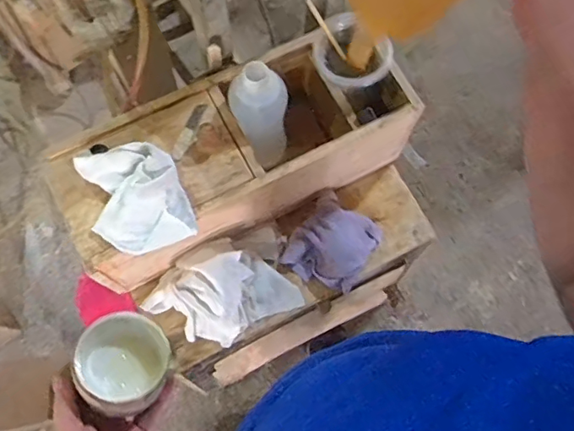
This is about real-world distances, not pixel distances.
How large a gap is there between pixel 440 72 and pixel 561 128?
1242mm

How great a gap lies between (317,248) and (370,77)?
0.276m

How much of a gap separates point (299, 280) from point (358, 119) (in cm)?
27.7

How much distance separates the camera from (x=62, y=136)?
1563 millimetres

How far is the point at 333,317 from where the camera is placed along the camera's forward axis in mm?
1249

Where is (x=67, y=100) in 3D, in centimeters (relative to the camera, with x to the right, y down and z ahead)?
(-64.9, -33.7, 156.2)

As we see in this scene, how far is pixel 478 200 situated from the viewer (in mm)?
1513

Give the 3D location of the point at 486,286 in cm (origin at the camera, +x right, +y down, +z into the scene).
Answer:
(54.2, 19.4, 143.7)

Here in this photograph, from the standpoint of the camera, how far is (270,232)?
88.4 centimetres

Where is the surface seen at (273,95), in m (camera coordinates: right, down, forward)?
(-0.019, -0.164, 0.722)

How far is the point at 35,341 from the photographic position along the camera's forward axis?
1388mm

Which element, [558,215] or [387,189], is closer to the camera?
[558,215]

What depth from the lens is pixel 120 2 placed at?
772mm

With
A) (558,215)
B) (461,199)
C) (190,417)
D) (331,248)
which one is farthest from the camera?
(461,199)

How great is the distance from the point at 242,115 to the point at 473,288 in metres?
0.969

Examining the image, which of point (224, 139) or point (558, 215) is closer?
point (558, 215)

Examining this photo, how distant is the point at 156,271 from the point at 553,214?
23.06 inches

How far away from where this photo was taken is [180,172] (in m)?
0.741

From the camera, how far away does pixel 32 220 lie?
1478 mm

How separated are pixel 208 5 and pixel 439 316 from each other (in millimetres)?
1054

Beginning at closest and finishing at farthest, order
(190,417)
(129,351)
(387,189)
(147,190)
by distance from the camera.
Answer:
(129,351), (147,190), (387,189), (190,417)

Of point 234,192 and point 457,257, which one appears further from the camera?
point 457,257

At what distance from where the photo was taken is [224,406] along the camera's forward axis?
1357 mm
